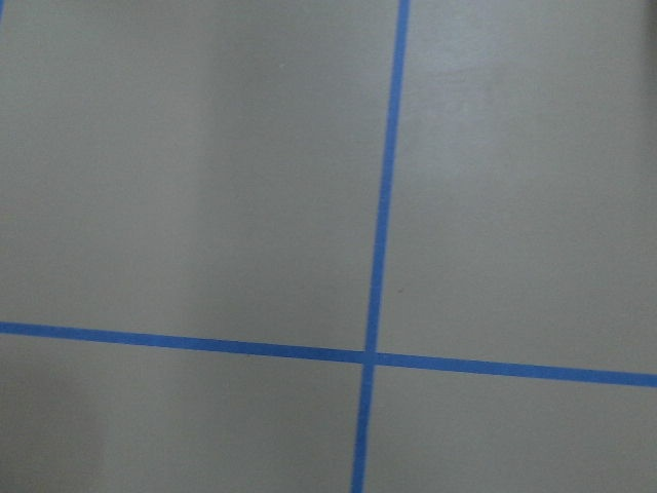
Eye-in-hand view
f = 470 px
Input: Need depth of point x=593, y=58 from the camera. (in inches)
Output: 16 inches.
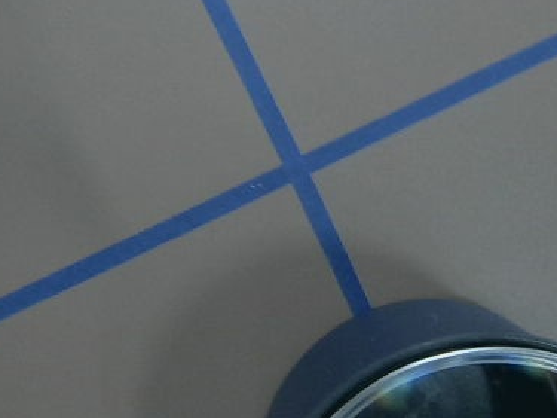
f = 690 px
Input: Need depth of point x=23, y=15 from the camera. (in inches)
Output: 12 inches.
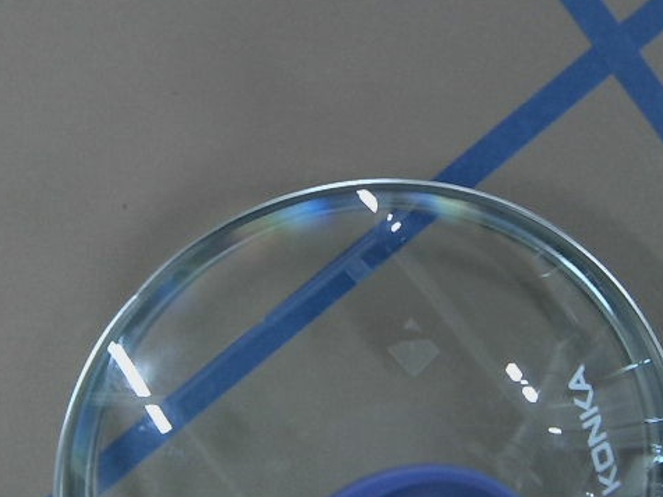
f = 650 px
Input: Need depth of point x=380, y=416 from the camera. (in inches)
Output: 8 inches.
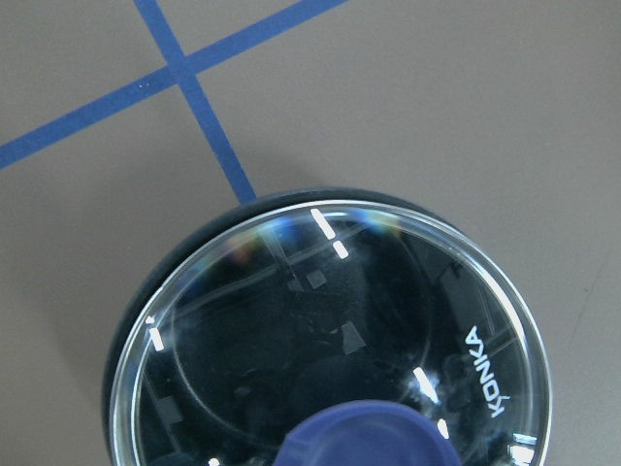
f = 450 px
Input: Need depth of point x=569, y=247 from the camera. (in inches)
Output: 11 inches.
